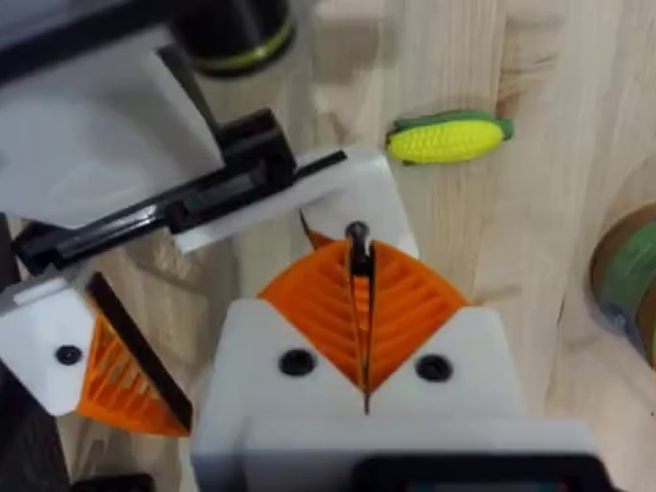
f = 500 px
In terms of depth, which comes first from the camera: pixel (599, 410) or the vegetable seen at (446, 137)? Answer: the vegetable seen at (446, 137)
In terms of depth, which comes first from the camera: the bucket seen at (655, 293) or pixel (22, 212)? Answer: pixel (22, 212)
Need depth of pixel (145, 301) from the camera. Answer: 40.5 cm
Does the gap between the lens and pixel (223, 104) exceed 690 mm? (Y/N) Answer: N
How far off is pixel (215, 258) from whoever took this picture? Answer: 39.8 cm
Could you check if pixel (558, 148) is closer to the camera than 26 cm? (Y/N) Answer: N
